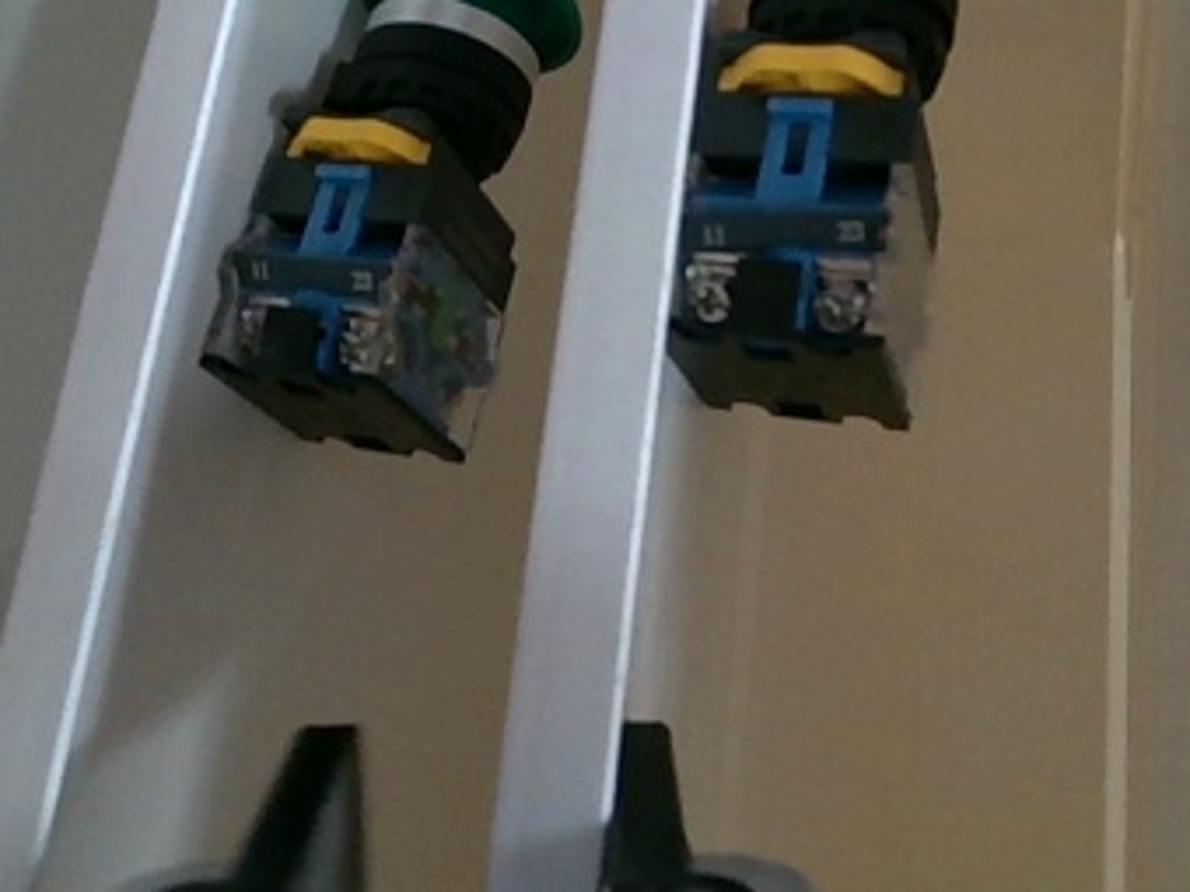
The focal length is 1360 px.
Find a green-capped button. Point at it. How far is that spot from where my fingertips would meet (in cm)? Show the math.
Where the fingertips would meet: at (485, 804), depth ≈ 16.4 cm
Green-capped button: at (425, 187), depth ≈ 19.0 cm
Forward = object depth - fingertip depth = 19.0 - 16.4 = 2.6 cm
Right of the fingertips ≈ -1.0 cm
Down from the fingertips ≈ -7.7 cm
Distance = sqrt(forward^2 + right^2 + down^2) = sqrt(2.6^2 + (-1.0)^2 + (-7.7)^2) = 8.2 cm
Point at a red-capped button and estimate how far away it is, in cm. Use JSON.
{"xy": [824, 134], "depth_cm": 16.5}
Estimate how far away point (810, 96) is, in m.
0.17
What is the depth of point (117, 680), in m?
0.17
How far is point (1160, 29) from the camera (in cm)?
16.4
